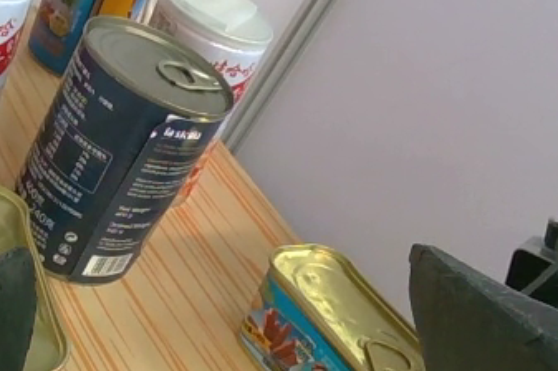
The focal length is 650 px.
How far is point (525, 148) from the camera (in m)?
0.785
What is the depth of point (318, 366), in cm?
28.7
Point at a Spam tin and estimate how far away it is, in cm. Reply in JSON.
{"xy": [333, 346], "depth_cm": 28.0}
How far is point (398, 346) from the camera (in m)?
0.295
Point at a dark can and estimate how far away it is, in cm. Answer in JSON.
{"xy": [138, 108], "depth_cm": 26.4}
